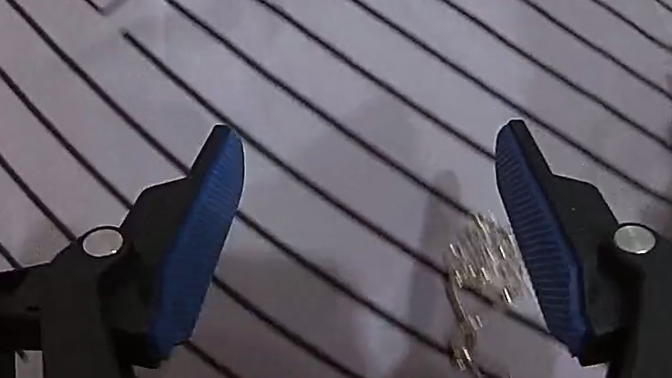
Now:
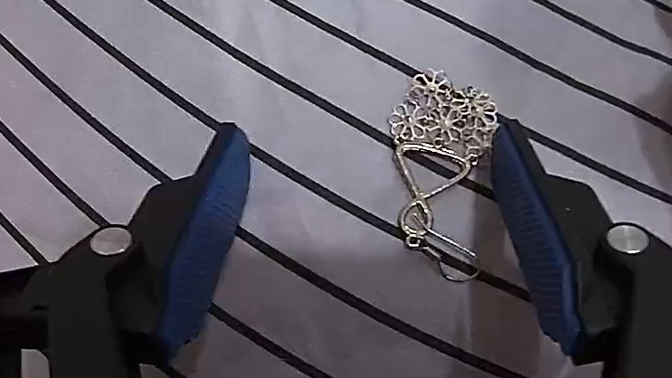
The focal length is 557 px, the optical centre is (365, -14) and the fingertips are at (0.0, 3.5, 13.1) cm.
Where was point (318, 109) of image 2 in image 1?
[356, 223]
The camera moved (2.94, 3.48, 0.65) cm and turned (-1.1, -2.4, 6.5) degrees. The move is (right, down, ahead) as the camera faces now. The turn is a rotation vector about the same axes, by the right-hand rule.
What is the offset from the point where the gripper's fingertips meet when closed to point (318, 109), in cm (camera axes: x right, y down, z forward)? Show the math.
Match in image 1: (356, 223)
Lens distortion: too large to triangulate
Depth by eye ≈ 13.1 cm
Right of the camera = (x − centre x) × depth / focal length = (318 − 365) × 13.1 / 557 = -1.1 cm
Down from the camera = (y − centre y) × depth / focal length = (109 − (-14)) × 13.1 / 557 = 2.9 cm
From the fingertips = (right, down, depth) − fingertips = (-1.1, 2.9, 13.1) − (0.0, 3.5, 13.1) = (-1.1, -0.6, 0.0) cm
Between the fingers? yes
